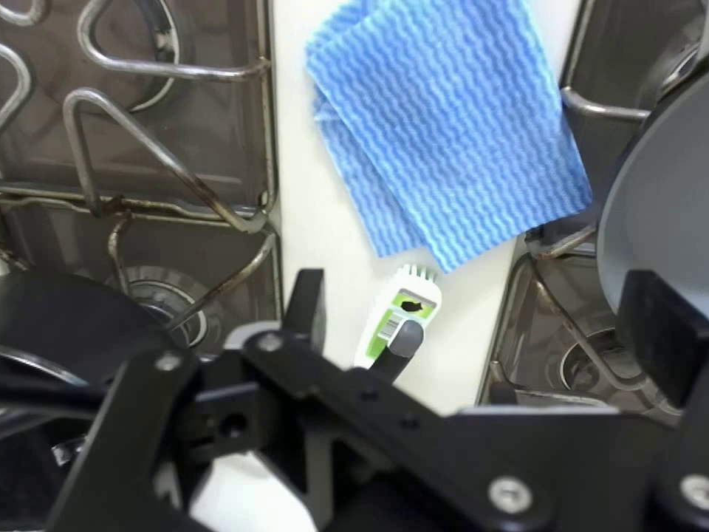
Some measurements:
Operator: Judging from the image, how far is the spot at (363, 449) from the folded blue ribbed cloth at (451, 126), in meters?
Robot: About 0.274 meters
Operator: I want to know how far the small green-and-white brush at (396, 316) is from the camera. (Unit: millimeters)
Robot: About 373 millimeters
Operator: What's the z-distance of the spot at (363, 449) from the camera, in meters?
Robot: About 0.085 meters
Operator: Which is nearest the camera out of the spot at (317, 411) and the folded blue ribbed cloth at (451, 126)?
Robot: The spot at (317, 411)
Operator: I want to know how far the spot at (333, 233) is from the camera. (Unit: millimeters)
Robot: About 383 millimeters
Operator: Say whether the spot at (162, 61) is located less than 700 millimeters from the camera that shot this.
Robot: Yes
